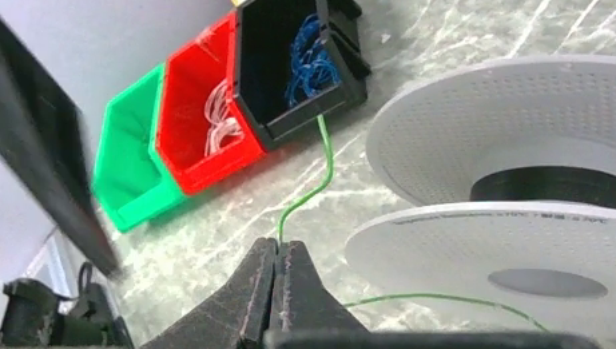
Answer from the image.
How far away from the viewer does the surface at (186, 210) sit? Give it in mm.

692

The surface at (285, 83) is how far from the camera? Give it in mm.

644

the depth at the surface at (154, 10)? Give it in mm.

814

